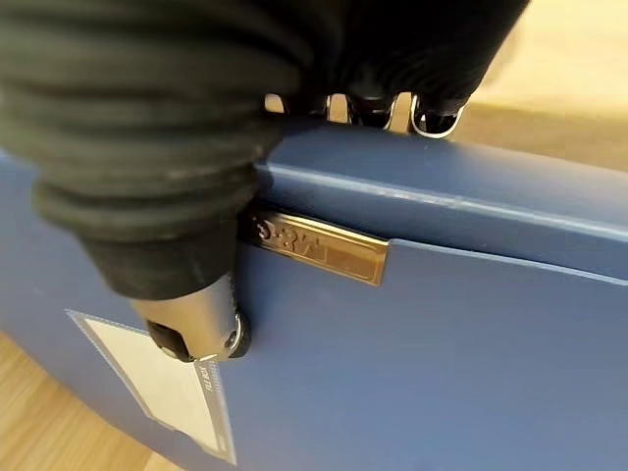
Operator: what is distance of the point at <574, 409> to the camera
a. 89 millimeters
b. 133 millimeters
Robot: a
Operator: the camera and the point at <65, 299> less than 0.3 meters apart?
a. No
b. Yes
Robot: b
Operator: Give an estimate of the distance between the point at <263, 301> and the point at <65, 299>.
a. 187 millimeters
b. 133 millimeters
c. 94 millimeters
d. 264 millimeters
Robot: c
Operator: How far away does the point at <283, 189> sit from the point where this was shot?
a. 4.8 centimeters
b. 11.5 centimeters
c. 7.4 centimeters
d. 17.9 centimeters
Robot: c
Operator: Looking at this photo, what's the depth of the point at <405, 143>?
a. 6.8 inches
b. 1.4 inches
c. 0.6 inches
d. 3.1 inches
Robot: d
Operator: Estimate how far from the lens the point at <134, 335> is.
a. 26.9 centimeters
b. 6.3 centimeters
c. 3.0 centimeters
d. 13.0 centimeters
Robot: d
